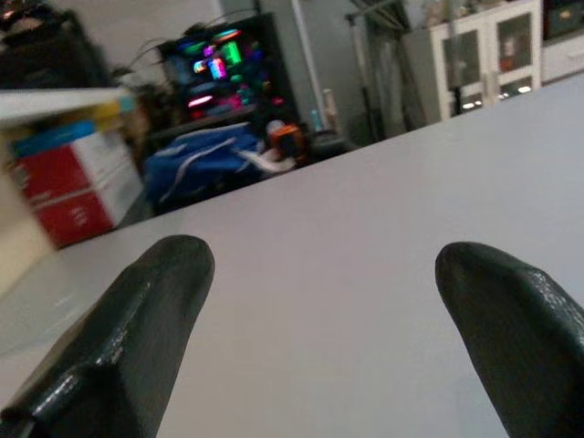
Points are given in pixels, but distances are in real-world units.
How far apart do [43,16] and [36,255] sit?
2.465ft

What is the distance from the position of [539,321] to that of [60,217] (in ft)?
3.182

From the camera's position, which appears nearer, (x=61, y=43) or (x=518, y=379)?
(x=518, y=379)

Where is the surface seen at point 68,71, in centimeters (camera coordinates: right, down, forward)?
(-64.1, -41.8, 104.9)

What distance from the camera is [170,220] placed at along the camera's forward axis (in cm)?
83.7

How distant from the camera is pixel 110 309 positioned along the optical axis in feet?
0.214

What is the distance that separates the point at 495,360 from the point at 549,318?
19mm

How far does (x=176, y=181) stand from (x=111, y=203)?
0.519ft

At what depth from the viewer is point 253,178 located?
3.054ft

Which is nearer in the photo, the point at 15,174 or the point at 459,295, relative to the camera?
the point at 459,295

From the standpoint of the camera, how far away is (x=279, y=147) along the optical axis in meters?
0.943

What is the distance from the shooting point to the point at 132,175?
108.4cm

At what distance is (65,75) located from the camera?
1.047m

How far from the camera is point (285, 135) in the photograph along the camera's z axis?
0.943 meters

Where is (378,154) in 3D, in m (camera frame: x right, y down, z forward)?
(0.194, -0.148, 0.861)

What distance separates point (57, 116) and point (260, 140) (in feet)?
1.586

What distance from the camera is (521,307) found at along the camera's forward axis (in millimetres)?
71

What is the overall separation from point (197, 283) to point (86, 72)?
3.948 ft

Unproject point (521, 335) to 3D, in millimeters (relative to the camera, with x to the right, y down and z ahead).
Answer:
(43, 22, 70)

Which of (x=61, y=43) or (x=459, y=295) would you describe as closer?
(x=459, y=295)

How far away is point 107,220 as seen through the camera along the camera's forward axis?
2.818 ft
